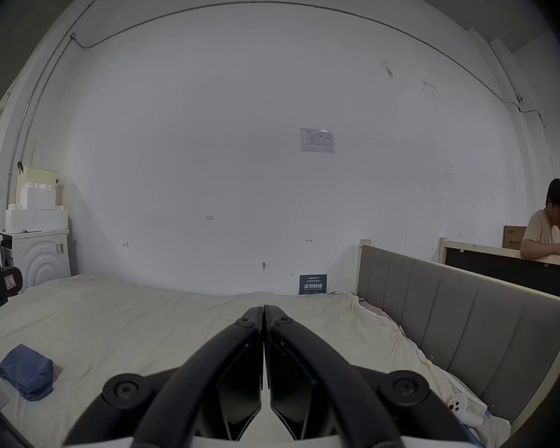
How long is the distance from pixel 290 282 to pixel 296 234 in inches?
11.96

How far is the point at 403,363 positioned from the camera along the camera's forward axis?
42.8 cm

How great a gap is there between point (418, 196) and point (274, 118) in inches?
46.53

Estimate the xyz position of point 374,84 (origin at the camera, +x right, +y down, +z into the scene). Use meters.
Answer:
(0.778, -1.112, 1.205)

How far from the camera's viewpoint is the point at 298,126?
1.167 m

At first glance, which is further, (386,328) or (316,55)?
(316,55)

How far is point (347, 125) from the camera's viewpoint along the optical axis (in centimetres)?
119.4

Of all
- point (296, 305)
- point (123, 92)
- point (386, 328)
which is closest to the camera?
point (386, 328)

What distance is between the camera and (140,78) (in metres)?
1.039

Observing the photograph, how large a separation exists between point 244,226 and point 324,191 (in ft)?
1.755

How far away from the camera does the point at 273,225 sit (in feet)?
3.841

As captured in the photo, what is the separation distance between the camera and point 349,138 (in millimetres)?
1197

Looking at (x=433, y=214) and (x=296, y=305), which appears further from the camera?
(x=433, y=214)

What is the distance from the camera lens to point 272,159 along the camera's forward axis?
116.0 centimetres

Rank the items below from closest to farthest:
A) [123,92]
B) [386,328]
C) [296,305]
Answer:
[386,328]
[296,305]
[123,92]

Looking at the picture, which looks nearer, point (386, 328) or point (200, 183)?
point (386, 328)

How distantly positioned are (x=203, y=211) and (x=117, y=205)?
0.691 m

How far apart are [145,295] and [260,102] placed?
140.2cm

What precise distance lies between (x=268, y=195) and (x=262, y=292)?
0.590 meters

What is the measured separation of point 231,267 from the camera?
1153 millimetres

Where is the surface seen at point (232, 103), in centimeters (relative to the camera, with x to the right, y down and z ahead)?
(-30.7, -80.0, 112.4)

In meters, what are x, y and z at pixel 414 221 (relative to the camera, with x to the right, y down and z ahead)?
(1.012, -0.014, 1.258)

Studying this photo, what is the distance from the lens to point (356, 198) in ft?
3.974
